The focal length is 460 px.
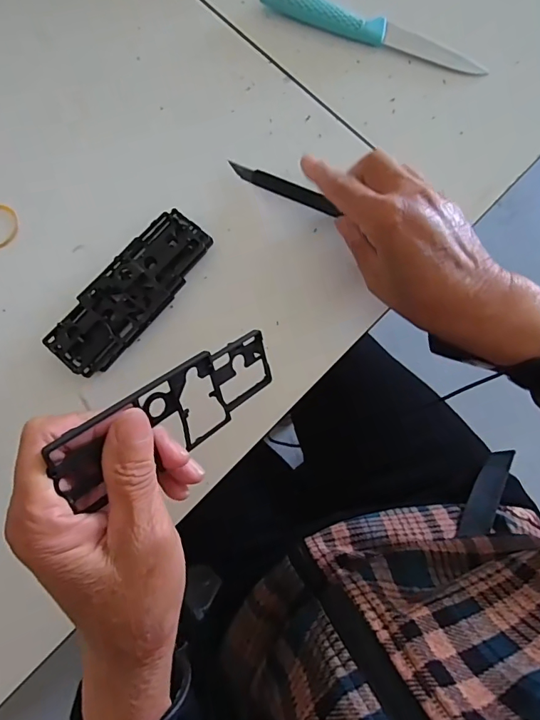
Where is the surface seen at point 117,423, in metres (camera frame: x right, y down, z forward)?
(-0.064, 0.026, 0.195)

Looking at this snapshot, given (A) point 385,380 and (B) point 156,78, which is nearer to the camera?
(B) point 156,78

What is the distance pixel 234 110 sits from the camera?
35.3 cm

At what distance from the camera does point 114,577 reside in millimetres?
188

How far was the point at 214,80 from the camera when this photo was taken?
35.7 cm

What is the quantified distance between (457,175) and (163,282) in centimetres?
23.6

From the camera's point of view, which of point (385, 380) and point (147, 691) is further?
point (385, 380)

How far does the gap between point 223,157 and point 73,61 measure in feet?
0.48

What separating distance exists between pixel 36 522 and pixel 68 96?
32.6 cm

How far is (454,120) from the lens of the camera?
0.35 m

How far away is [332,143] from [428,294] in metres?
0.15

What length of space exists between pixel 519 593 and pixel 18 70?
50.3cm

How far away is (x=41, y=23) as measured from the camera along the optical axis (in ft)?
1.20

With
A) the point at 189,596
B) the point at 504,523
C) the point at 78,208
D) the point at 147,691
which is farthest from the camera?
the point at 504,523

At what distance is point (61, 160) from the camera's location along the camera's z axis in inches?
13.64

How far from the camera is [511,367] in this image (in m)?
0.28

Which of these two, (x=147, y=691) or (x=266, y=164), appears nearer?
(x=147, y=691)

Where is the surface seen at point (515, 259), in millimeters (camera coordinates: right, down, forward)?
(654, -269, 1213)

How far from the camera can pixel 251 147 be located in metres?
0.35

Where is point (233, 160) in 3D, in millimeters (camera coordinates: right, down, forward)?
(-28, -150, 345)

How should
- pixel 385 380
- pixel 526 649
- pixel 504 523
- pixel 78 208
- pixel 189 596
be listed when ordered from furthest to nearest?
pixel 385 380
pixel 504 523
pixel 78 208
pixel 189 596
pixel 526 649

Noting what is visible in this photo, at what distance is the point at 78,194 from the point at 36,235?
0.140 feet

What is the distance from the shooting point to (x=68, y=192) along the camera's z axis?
1.121 ft
